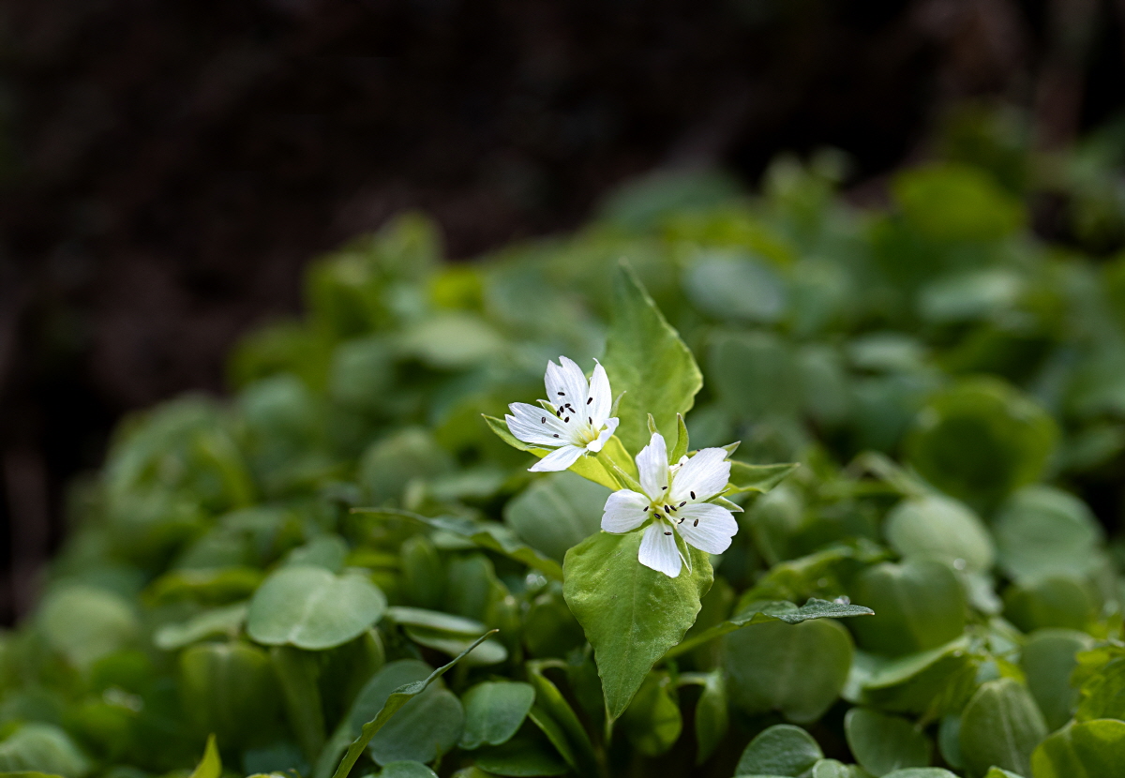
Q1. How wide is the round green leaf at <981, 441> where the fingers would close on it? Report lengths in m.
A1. about 0.02 m

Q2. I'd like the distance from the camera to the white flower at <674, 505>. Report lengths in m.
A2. about 0.17 m

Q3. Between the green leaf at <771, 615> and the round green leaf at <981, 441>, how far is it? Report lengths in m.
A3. about 0.10 m

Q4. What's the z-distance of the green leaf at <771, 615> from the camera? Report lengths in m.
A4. about 0.17 m

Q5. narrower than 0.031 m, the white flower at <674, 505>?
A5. yes

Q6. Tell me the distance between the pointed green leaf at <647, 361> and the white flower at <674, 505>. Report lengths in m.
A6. about 0.03 m

